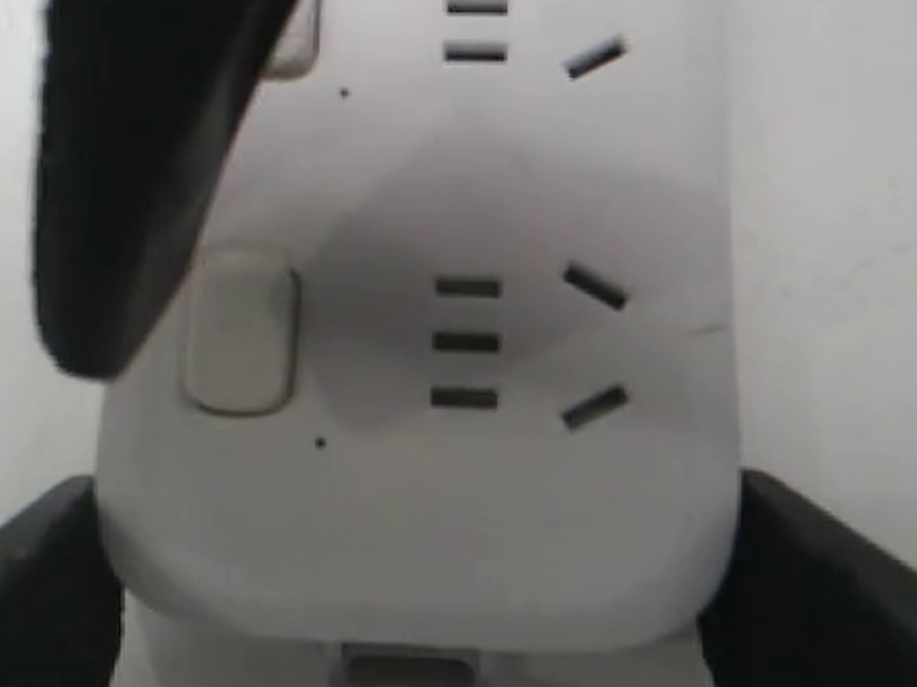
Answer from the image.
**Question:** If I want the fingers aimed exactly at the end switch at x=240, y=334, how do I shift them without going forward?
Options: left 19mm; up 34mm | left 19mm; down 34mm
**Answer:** left 19mm; up 34mm

